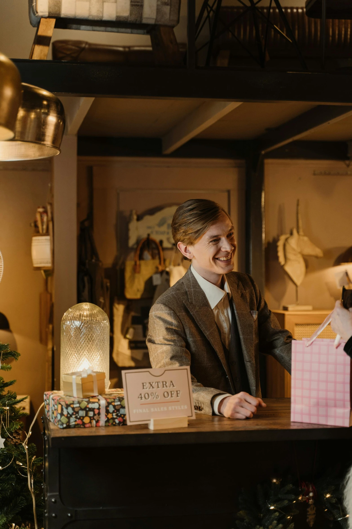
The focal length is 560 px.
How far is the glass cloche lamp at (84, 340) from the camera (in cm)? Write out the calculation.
Edges: (93, 304), (62, 389)
True size ~ 36.2 cm
Apparent size = sqrt((93 - 62)**2 + (389 - 304)**2) = 90 px
Distance = focal length * true size / apparent size = 560 * 36.2 / 90 = 225.2 cm
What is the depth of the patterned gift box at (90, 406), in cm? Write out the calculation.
Edges: (45, 410), (124, 407)
True size ~ 24.5 cm
Apparent size = sqrt((124 - 45)**2 + (410 - 407)**2) = 79 px
Distance = focal length * true size / apparent size = 560 * 24.5 / 79 = 173.7 cm
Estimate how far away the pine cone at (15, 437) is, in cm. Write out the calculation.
Edges: (6, 438), (22, 438)
True size ~ 8.9 cm
Apparent size = 22 - 6 = 16 px
Distance = focal length * true size / apparent size = 560 * 8.9 / 16 = 311.5 cm
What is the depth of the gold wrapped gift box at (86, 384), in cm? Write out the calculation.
Edges: (62, 384), (105, 384)
True size ~ 13.6 cm
Apparent size = 105 - 62 = 43 px
Distance = focal length * true size / apparent size = 560 * 13.6 / 43 = 177.1 cm
